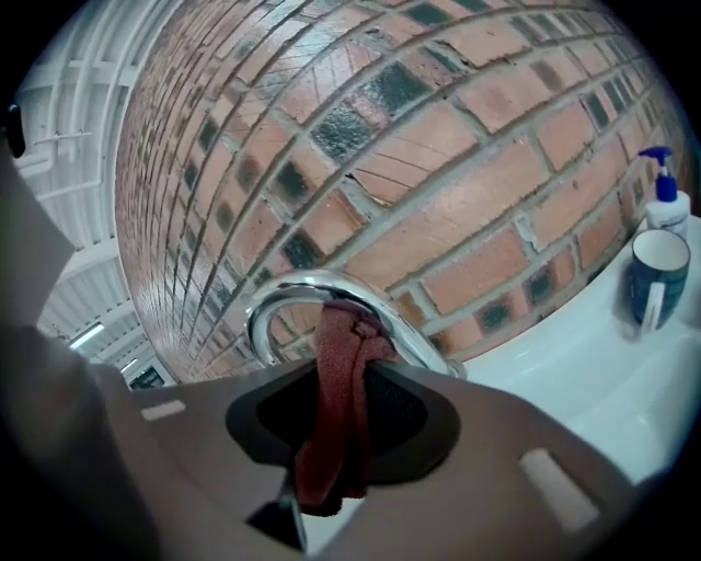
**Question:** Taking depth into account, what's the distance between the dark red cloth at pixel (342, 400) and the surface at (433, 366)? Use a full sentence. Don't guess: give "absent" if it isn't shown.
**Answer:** Measured point to point, the dark red cloth at pixel (342, 400) and the surface at (433, 366) are 78 mm apart.

